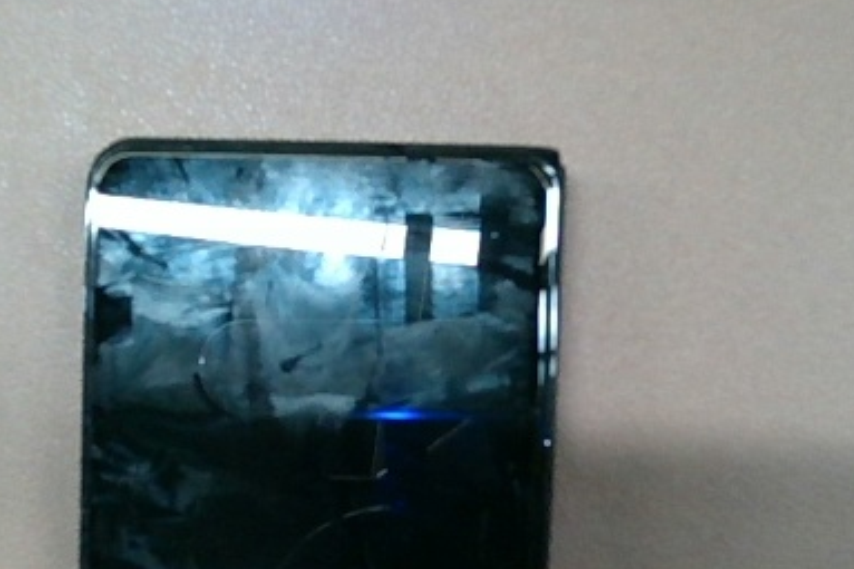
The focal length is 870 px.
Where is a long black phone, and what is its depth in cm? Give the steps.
Position in the image: (319, 529)
Edges: (82, 532), (548, 541)
Apparent size = √((548 − 82)² + (541 − 532)²) = 466 px
Real size ≈ 7.1 cm
Distance = focal length × real size / apparent size = 870 × 7.1 / 466 = 13.3 cm
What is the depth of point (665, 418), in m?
0.140
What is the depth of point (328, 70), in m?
0.139
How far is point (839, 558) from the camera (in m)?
0.141
